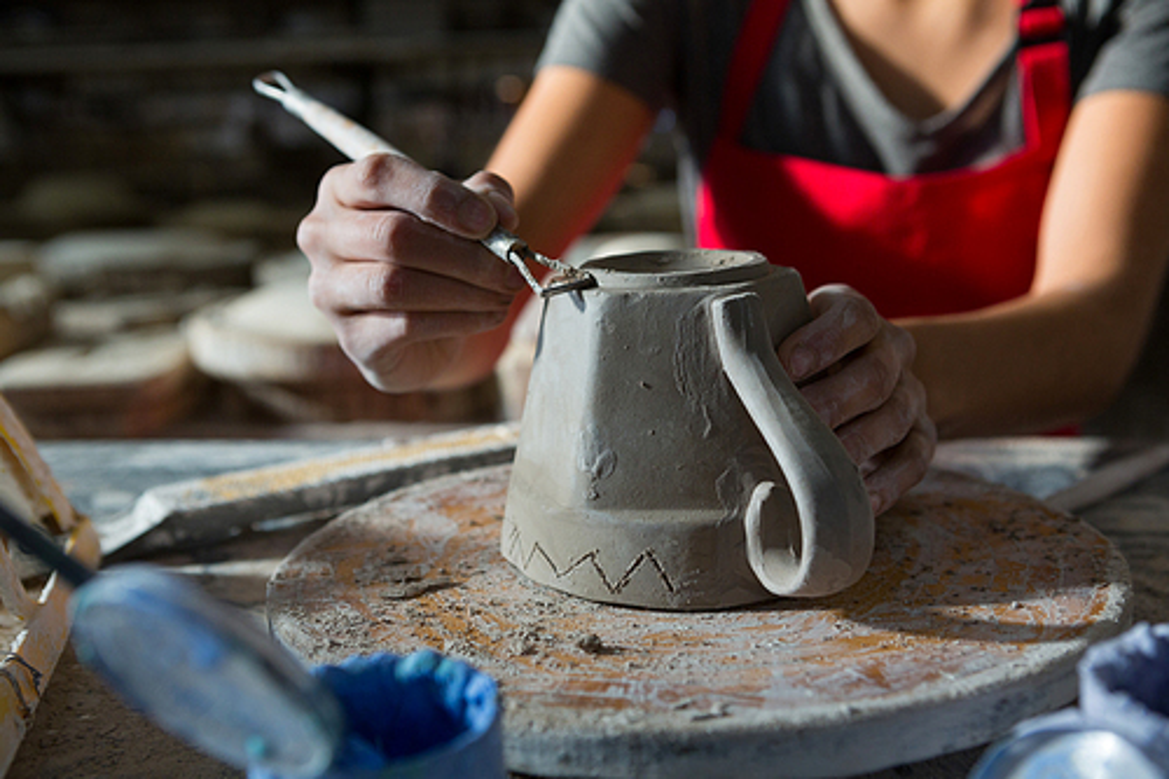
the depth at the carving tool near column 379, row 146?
approximately 46.1 cm

